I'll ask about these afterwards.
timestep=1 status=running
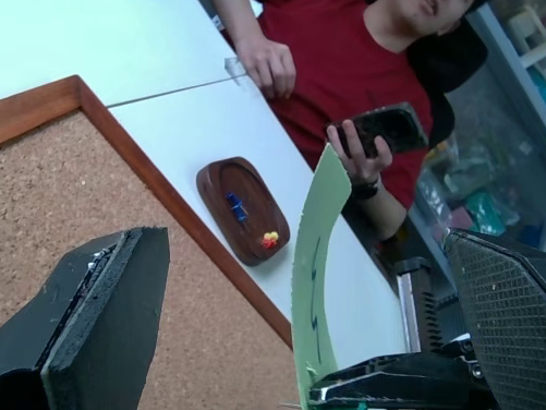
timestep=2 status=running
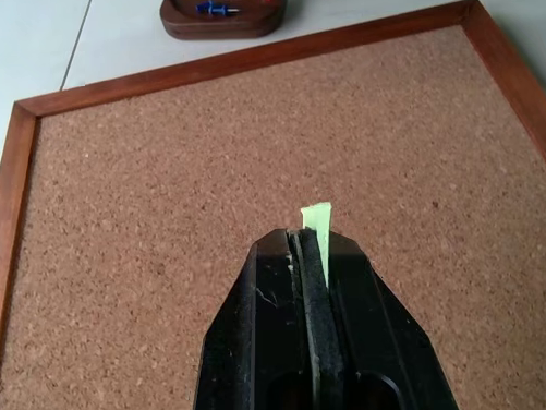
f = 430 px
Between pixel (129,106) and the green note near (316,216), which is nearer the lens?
green note near (316,216)
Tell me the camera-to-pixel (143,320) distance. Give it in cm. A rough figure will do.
18
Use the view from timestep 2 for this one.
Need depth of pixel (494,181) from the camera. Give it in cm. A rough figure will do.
20
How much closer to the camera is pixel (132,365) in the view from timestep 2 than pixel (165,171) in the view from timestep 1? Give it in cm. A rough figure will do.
13
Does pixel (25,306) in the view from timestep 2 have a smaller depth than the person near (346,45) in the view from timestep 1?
Yes
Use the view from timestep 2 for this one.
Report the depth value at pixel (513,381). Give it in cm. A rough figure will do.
15
